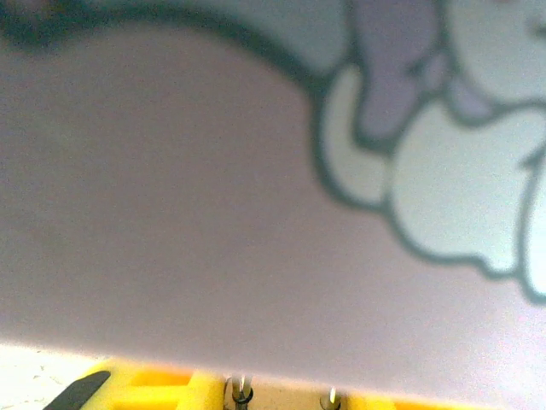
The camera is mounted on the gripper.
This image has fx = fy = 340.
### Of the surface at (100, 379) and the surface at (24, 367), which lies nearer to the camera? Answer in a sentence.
Comparing the surface at (100, 379) and the surface at (24, 367), the smaller distance from the camera belongs to the surface at (100, 379).

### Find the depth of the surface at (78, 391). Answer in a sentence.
The depth of the surface at (78, 391) is 5.7 cm.

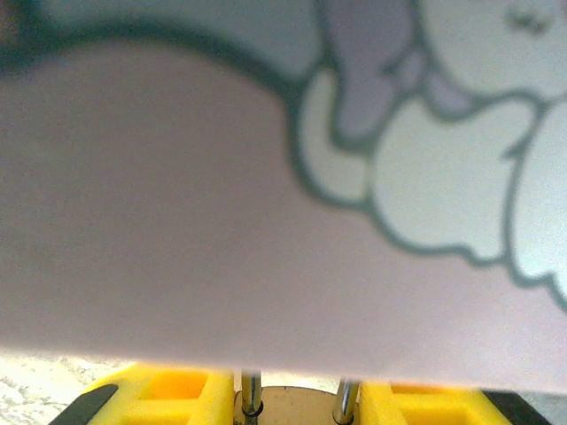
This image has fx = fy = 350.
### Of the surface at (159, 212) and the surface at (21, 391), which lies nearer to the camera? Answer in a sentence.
Comparing the surface at (159, 212) and the surface at (21, 391), the smaller distance from the camera belongs to the surface at (159, 212).

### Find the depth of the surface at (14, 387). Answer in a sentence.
The depth of the surface at (14, 387) is 9.6 cm.

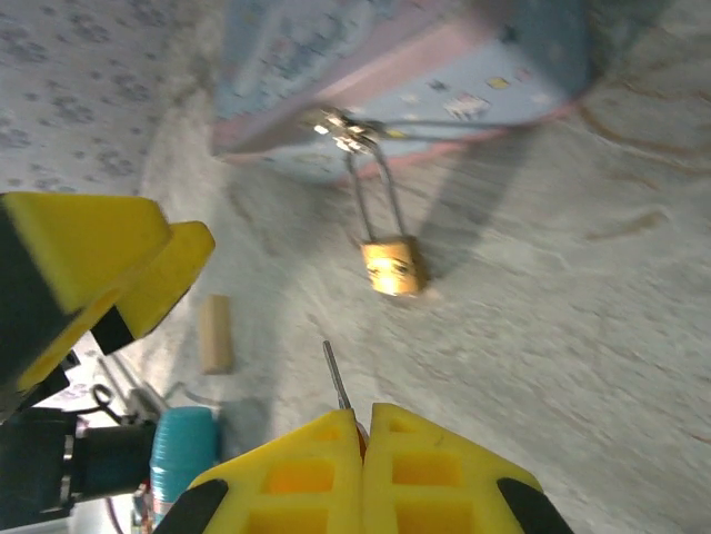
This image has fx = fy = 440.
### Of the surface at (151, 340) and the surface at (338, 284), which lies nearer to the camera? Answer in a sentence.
Comparing the surface at (151, 340) and the surface at (338, 284), the smaller distance from the camera belongs to the surface at (338, 284).

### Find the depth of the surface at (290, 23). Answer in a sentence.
The depth of the surface at (290, 23) is 18.8 cm.

